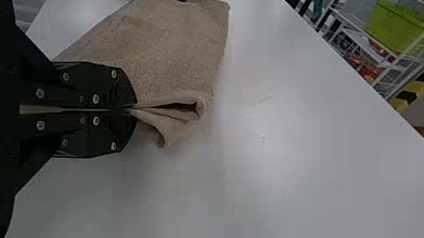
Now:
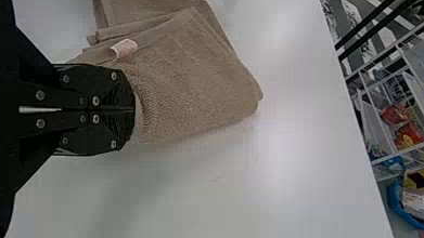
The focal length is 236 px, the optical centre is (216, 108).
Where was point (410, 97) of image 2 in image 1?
[357, 47]
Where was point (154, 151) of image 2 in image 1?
[220, 90]
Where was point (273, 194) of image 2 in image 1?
[309, 100]
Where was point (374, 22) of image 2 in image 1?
[302, 0]
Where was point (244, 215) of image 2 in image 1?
[299, 115]
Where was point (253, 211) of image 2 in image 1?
[303, 111]
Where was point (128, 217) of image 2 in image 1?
[231, 128]
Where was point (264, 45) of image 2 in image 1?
[246, 16]
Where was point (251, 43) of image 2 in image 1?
[237, 16]
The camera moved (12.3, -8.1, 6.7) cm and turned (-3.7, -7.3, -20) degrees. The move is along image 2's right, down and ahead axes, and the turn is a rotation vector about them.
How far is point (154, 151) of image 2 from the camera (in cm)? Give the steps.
Match in image 1: (220, 90)
Lens distortion: small
With the camera's turn undone = (220, 90) rotated by (3.7, 7.3, 20) degrees = (259, 82)
Disparity in x = 259 - 154 = 105 px
Pixels from centre = 259 - 216 = 43 px
Depth = (focal length × move right - pixels from centre × move ahead) / disparity = (236 × 12.3 - 43 × 6.7) / 105 = (2902.8 - 288.1) / 105 = 2614.7 / 105 = 24.9 cm
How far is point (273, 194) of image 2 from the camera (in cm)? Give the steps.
Match in image 1: (309, 100)
Lens distortion: small
With the camera's turn undone = (309, 100) rotated by (3.7, 7.3, 20) degrees = (345, 124)
Disparity in x = 345 - 273 = 72 px
Pixels from centre = 345 - 216 = 129 px
Depth = (focal length × move right - pixels from centre × move ahead) / disparity = (236 × 12.3 - 129 × 6.7) / 72 = (2902.8 - 864.3) / 72 = 2038.5 / 72 = 28.3 cm
